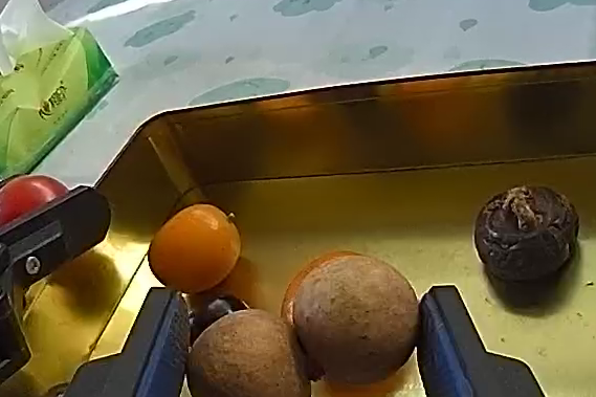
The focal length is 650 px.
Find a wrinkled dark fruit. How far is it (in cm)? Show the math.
Position in the image: (527, 228)
Edge pixels: (526, 186), (526, 282)
Size in the image = 282 - 186 = 96 px
Physical size ≈ 3.3 cm
Depth = focal length · physical size / size in the image = 650 · 3.3 / 96 = 22.3 cm
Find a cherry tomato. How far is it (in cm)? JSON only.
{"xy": [21, 195], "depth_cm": 18.8}
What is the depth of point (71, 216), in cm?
18.4
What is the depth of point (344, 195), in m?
0.294
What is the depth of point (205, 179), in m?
0.333
